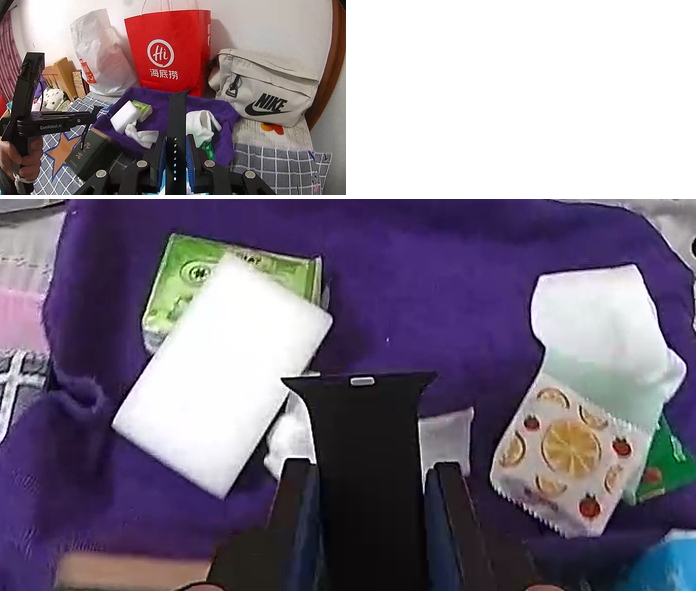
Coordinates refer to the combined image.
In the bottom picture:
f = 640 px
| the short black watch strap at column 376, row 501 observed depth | 12.2 cm. |
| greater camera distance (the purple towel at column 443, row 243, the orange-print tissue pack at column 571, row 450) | The purple towel. |
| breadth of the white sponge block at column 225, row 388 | 5.1 cm. |
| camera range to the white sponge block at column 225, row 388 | 22.4 cm. |
